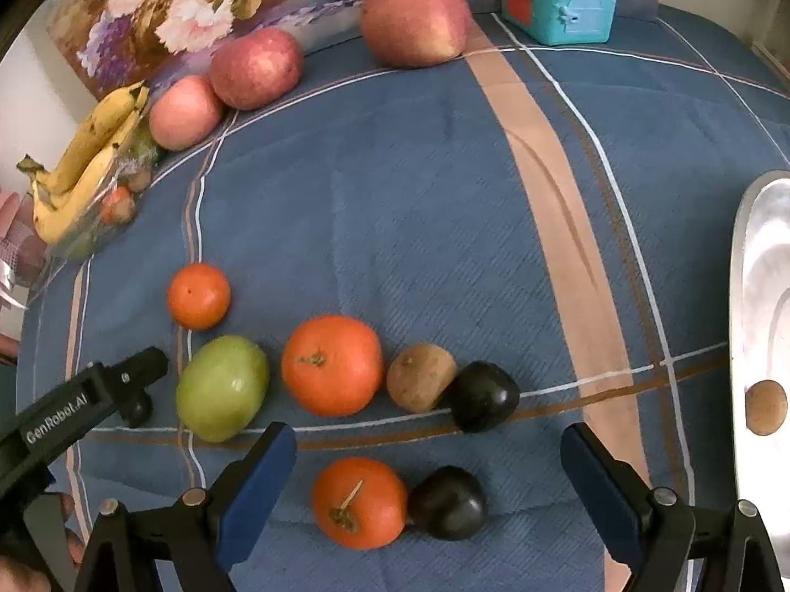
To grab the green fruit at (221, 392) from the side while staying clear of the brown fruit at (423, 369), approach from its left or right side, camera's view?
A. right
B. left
B. left
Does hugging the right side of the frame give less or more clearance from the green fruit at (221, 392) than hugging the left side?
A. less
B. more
B. more
